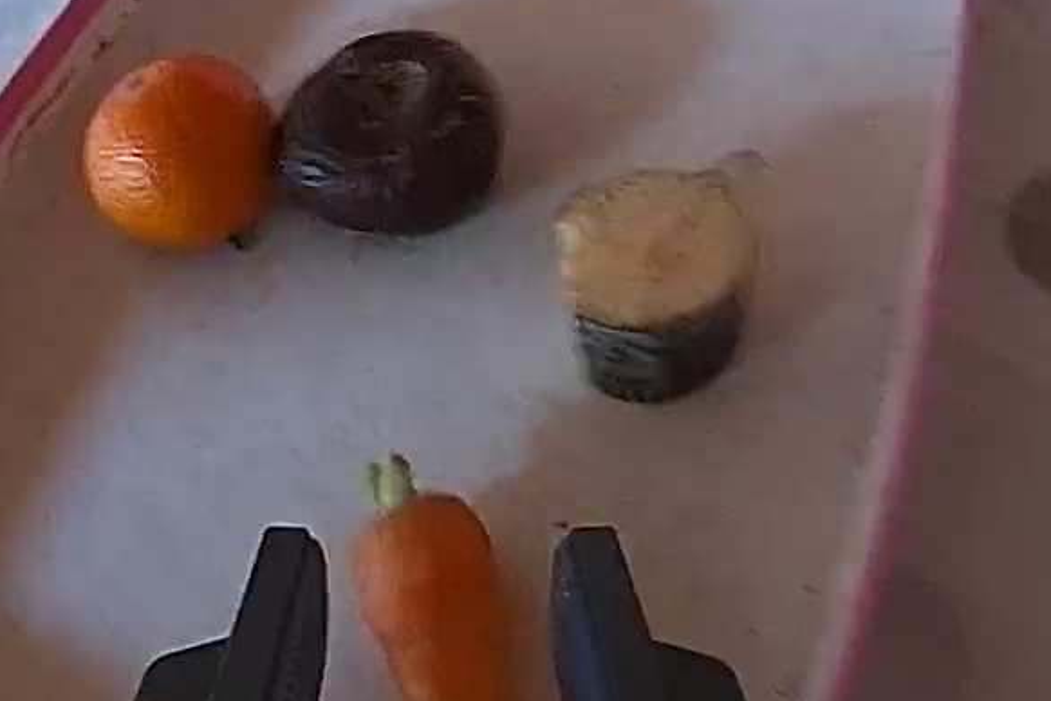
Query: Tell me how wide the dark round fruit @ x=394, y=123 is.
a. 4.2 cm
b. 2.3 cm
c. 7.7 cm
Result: a.
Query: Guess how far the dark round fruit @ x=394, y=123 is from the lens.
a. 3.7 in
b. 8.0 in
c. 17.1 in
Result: b.
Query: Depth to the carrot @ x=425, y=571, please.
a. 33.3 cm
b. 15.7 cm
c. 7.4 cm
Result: b.
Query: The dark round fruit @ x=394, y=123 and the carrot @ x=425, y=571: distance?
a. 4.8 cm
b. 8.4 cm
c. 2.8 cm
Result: b.
